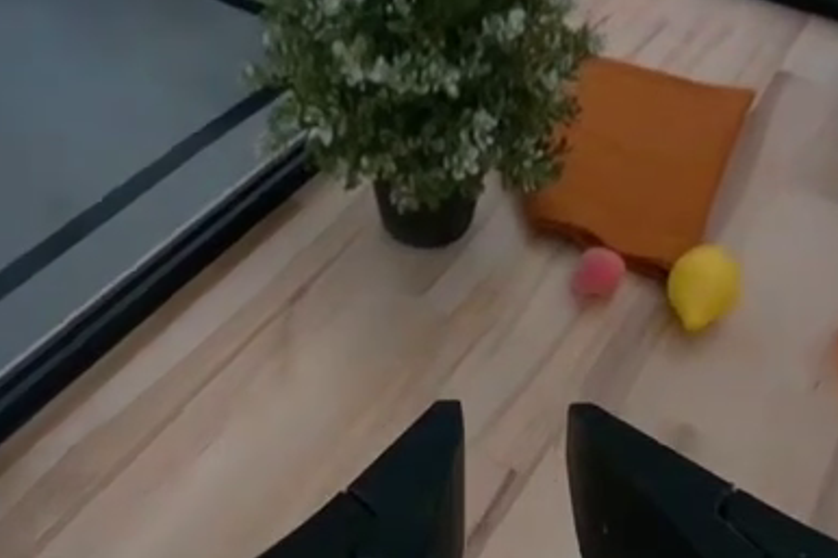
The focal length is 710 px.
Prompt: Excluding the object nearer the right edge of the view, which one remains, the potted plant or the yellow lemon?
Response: the potted plant

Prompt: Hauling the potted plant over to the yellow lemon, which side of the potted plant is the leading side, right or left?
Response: right

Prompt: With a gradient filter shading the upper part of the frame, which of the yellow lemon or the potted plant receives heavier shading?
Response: the potted plant

